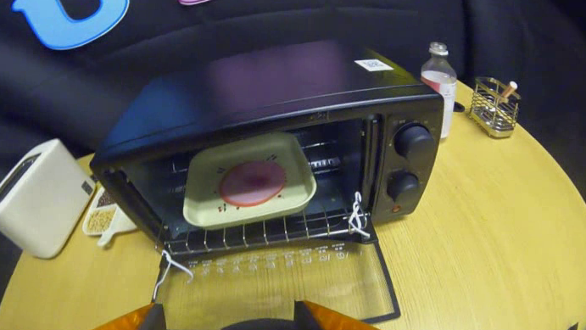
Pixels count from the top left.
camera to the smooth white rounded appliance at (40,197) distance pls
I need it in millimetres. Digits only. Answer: 328
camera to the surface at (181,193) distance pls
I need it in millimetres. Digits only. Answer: 375
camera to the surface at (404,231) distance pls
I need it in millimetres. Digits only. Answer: 339
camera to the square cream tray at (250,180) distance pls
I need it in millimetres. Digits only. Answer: 326
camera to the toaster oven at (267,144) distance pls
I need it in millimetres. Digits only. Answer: 372
